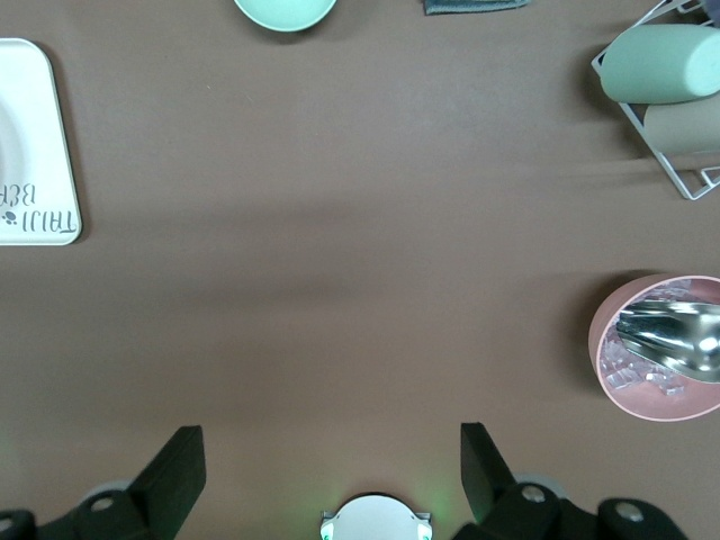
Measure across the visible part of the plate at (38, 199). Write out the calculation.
Physical span ≈ 25.9 cm
Edges: (40, 50), (40, 244)
Apparent span = 244 − 50 = 194 px
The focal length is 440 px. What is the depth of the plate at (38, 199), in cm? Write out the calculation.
Distance from the camera = focal length × physical span / apparent span = 440 × 25.9 / 194 = 58.7 cm
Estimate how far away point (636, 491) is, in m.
0.696
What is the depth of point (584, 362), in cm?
64.0
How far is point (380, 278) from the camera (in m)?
0.620
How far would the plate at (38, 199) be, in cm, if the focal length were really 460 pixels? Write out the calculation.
Distance from the camera = focal length × physical span / apparent span = 460 × 25.9 / 194 = 61.4 cm
